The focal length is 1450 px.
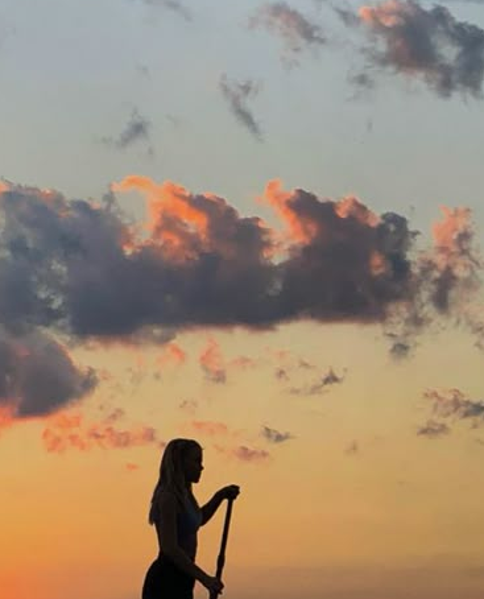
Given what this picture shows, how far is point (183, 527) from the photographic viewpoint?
12.6 m

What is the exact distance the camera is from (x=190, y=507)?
12694mm

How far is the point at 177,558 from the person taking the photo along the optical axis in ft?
40.8

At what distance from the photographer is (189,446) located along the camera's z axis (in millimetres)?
12675
